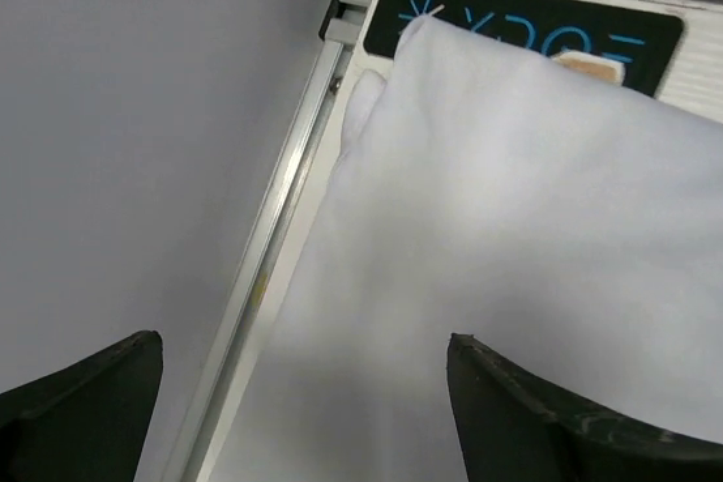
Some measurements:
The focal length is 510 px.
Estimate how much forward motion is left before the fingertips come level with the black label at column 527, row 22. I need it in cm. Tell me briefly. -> Looks like 10.4 centimeters.
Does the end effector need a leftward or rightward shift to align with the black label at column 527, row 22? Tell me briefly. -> Should be right.
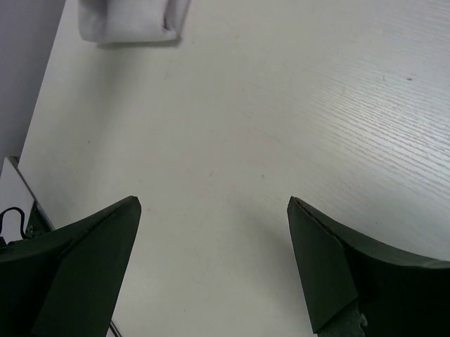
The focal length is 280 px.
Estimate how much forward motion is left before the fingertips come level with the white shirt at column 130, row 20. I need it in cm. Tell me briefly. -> Looks like 32.1 centimeters.
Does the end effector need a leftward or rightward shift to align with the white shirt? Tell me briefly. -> Should be left.
